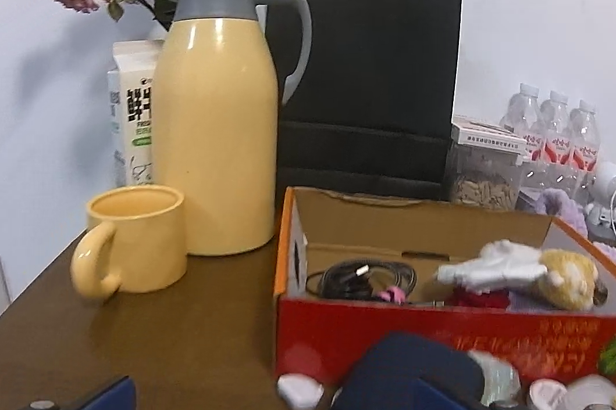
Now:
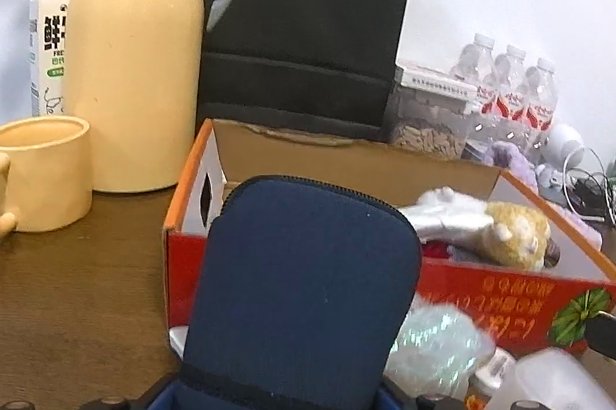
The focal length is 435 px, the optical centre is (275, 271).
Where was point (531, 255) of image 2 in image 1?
[581, 297]
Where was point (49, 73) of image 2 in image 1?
[134, 142]
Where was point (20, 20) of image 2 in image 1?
[94, 87]
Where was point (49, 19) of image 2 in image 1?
[131, 92]
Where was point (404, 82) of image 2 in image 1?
[460, 140]
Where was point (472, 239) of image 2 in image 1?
[529, 287]
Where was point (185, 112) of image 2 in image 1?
[267, 181]
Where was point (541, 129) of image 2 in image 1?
[587, 169]
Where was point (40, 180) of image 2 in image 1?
[142, 246]
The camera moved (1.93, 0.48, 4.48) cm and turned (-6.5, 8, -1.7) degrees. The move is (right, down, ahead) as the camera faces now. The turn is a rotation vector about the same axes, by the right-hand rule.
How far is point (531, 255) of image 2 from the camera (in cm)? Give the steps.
Match in image 1: (581, 297)
Lens distortion: too large to triangulate
Depth by eye: about 30.3 cm
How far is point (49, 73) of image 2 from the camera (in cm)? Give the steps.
Match in image 1: (134, 142)
Lens distortion: too large to triangulate
Depth by eye: about 40.1 cm
